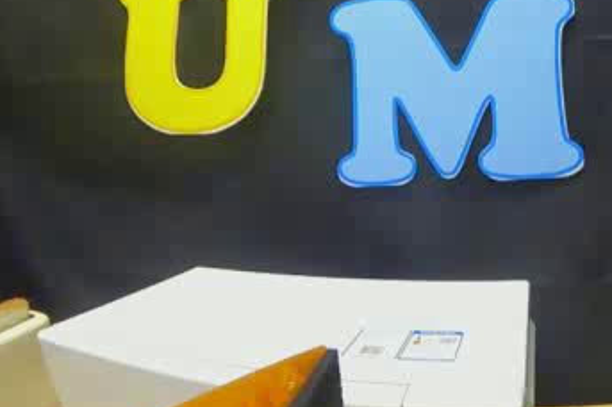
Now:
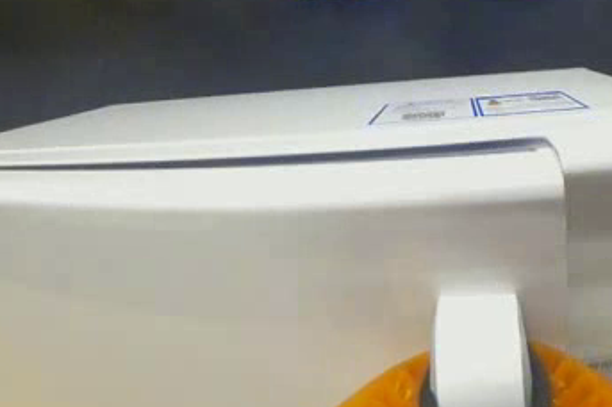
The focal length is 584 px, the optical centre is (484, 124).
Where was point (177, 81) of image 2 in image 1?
[248, 235]
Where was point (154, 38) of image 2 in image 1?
[230, 200]
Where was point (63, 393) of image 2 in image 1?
out of view
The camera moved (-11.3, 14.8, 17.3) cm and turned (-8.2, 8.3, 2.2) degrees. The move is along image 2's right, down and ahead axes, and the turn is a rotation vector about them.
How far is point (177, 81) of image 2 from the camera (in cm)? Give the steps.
In image 1: (248, 235)
Lens distortion: too large to triangulate
Depth by eye ≈ 59.9 cm
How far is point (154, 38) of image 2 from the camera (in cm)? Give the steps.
In image 1: (230, 200)
Lens distortion: too large to triangulate
Depth by eye ≈ 59.2 cm
